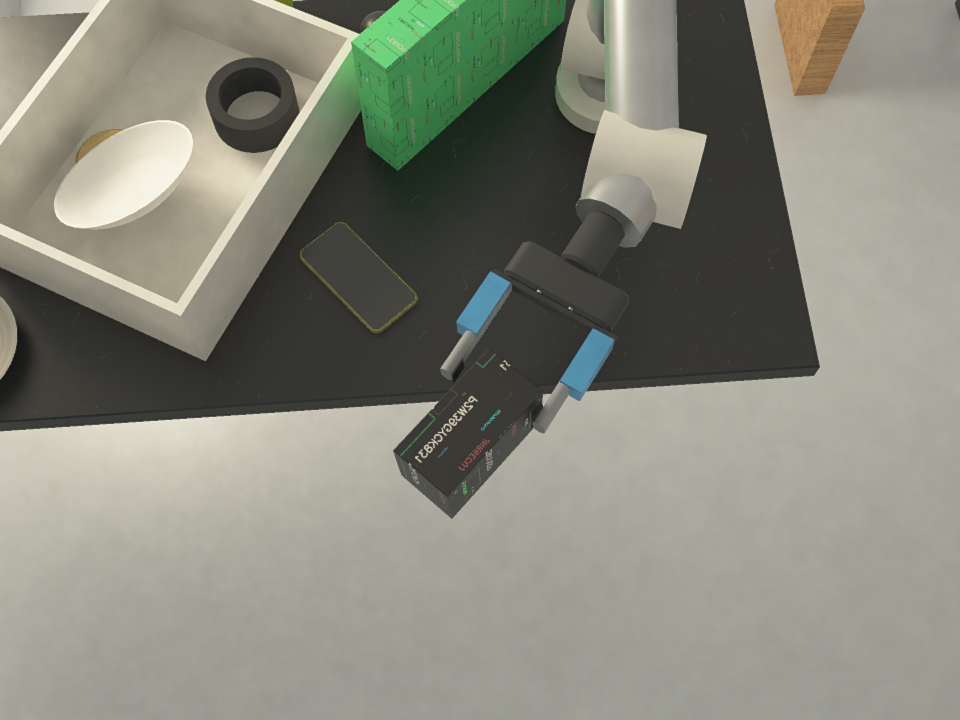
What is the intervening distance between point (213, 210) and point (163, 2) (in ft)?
0.957

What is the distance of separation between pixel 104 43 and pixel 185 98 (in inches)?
4.50

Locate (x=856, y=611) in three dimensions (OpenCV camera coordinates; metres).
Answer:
(0.665, 0.444, 2.030)

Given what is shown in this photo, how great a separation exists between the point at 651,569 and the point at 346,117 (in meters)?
1.049

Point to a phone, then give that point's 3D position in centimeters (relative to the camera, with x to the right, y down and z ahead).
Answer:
[358,277], at (-14.1, -9.6, 133.6)

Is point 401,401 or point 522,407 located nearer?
point 522,407

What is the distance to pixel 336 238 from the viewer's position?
1.356m

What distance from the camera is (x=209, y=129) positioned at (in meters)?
1.421

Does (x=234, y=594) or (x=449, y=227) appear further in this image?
(x=234, y=594)

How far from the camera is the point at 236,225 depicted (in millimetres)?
1234

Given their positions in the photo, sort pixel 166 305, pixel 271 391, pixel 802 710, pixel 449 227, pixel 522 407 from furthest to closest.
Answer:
pixel 802 710
pixel 449 227
pixel 271 391
pixel 166 305
pixel 522 407

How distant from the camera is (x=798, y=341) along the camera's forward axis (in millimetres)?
1315

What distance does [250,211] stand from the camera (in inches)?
49.17

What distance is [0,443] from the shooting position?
214.6 centimetres

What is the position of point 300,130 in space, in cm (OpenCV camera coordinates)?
(-20.1, -25.7, 128.6)

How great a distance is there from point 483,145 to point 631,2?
0.346 metres

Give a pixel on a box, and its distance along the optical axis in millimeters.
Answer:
(469, 433), 997 millimeters

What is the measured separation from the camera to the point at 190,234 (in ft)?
4.472

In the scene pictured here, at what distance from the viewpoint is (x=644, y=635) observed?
201.2 cm
